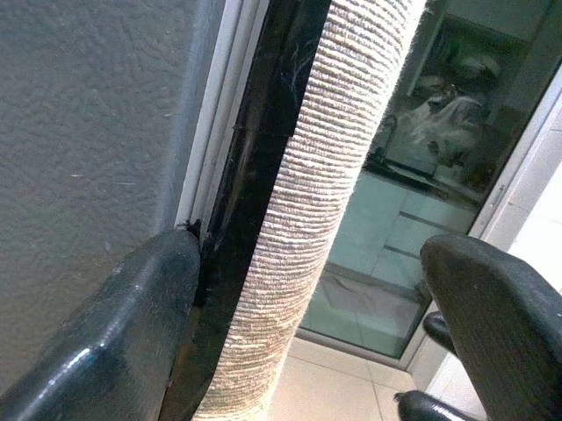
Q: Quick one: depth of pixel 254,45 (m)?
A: 0.084 metres
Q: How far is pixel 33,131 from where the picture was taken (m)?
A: 0.090 metres
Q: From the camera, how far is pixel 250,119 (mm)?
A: 84 millimetres
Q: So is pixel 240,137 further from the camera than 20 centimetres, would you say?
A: No
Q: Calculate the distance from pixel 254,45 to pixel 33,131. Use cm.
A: 6.0 centimetres
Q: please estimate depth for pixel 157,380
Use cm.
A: 7.2 centimetres
